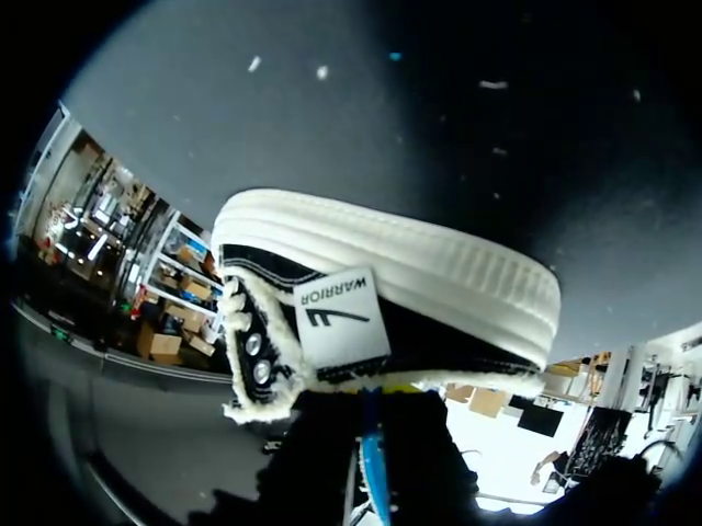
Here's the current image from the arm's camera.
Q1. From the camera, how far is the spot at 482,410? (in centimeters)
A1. 142.8

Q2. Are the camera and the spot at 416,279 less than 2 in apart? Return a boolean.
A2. False

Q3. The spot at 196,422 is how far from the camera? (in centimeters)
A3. 241.9

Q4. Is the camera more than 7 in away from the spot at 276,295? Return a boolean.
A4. False

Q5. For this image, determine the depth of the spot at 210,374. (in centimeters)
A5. 319.1

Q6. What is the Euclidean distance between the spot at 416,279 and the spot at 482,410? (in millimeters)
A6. 1908

